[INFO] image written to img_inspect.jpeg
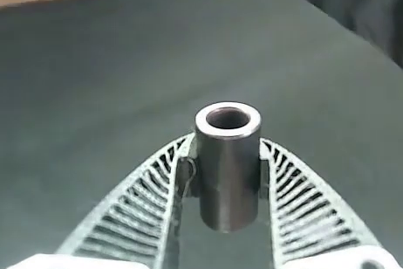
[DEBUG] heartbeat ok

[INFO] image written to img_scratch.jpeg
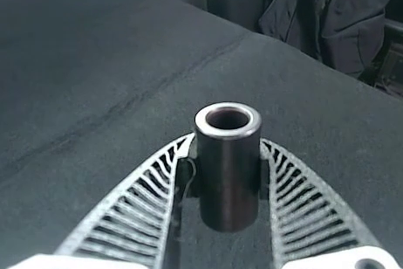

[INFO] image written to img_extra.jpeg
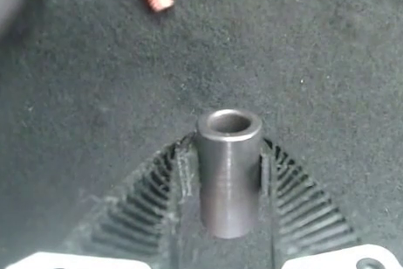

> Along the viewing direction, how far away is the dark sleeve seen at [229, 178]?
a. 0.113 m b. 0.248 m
a
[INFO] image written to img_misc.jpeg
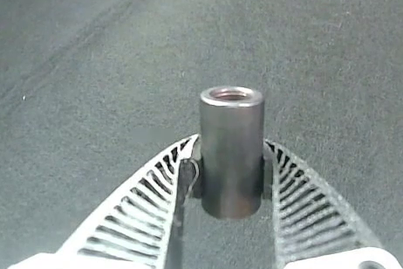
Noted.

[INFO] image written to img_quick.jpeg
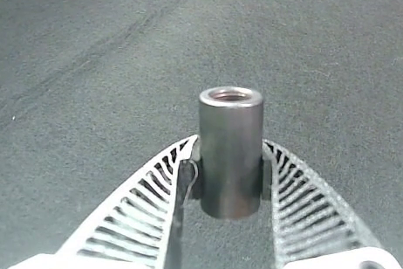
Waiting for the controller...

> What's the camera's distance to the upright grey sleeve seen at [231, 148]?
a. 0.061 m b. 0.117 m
b
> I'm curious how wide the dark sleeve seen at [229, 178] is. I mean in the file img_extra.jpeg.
0.018 m
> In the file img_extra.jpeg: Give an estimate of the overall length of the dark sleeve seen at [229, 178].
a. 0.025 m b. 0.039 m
b
